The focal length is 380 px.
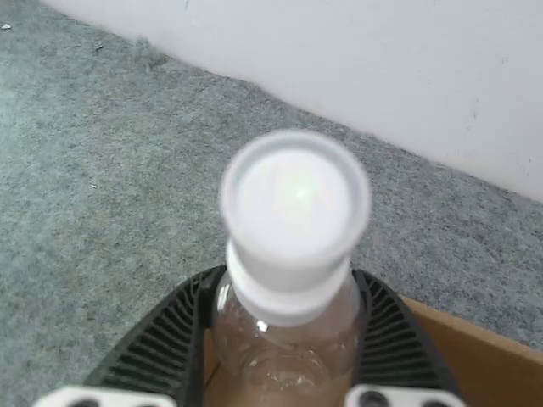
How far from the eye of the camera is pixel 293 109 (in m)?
0.306

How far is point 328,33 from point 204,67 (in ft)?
0.405

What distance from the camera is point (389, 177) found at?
27.0 centimetres

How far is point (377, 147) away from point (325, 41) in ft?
0.281

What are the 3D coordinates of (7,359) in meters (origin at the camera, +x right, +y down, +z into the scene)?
(-0.138, 0.078, 0.193)

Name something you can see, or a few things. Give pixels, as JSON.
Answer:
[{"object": "cardboard box", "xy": [475, 357]}, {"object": "white-topped bottle", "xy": [288, 264]}]

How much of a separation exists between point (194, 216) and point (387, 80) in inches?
6.44

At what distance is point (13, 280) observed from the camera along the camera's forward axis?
8.63 inches

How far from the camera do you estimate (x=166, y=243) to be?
9.42 inches

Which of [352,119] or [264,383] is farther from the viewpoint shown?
[352,119]

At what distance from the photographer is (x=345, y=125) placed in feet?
1.000

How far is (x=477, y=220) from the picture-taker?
0.253 meters

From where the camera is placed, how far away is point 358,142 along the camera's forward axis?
0.949 feet

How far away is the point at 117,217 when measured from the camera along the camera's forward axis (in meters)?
0.249

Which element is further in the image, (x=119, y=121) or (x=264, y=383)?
(x=119, y=121)

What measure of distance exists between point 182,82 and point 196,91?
1.7 centimetres

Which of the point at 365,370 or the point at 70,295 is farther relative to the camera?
the point at 70,295

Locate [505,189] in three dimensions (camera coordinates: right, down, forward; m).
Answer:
(0.165, -0.011, 0.281)
